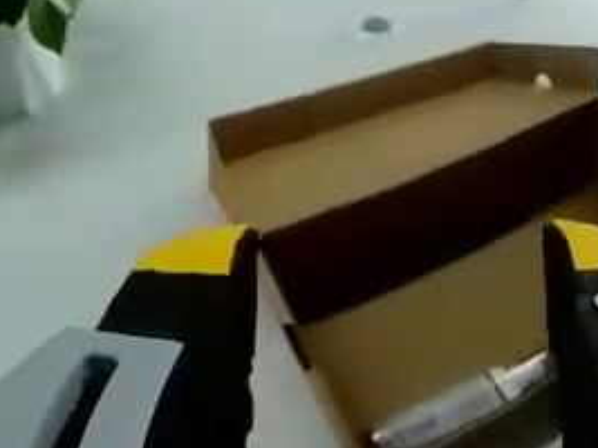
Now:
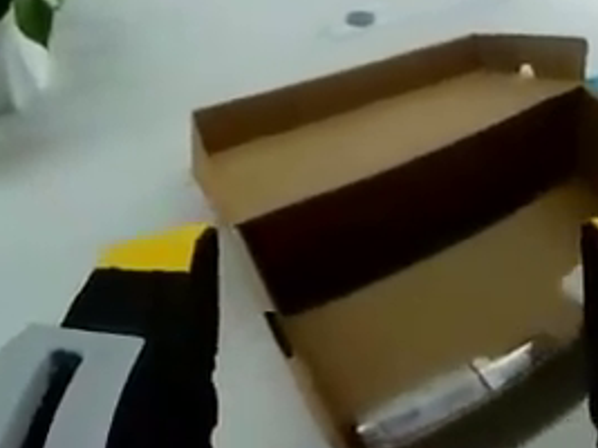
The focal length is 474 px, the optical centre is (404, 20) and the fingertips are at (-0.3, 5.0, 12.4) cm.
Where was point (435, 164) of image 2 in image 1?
[452, 176]
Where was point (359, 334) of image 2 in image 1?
[376, 345]
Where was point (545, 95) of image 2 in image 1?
[562, 107]
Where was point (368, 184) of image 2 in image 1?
[385, 197]
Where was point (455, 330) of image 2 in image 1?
[473, 339]
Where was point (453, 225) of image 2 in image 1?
[469, 235]
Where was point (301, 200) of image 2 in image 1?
[318, 212]
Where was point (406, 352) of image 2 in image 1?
[423, 362]
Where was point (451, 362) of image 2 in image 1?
[467, 371]
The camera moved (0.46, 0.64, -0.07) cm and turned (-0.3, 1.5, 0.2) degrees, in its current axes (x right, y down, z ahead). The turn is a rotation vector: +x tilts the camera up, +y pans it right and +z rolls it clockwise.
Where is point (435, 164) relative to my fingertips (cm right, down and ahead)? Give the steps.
Same point in image 1: (452, 176)
Lens distortion: small
Corrected for the turn = (452, 176) rotated by (0.3, -1.5, -0.2) degrees = (440, 173)
Parallax in y = 173 - 164 = 9 px, too small to triangulate
Estimated depth ≈ 31.0 cm
Right of the camera ≈ 2.1 cm
Down from the camera ≈ 9.7 cm
From the fingertips = (right, down, depth) - fingertips = (2.1, 9.7, 31.0) - (-0.3, 5.0, 12.4) = (2.4, 4.7, 18.6) cm
Would closing now pinch that exact spot? no
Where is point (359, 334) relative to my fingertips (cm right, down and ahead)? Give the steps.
Same point in image 1: (376, 345)
Lens distortion: too large to triangulate
Estimated depth ≈ 26.3 cm
Right of the camera ≈ -3.0 cm
Down from the camera ≈ 20.8 cm
From the fingertips = (right, down, depth) - fingertips = (-3.0, 20.8, 26.3) - (-0.3, 5.0, 12.4) = (-2.7, 15.8, 13.9) cm
Would closing now pinch that exact spot? no
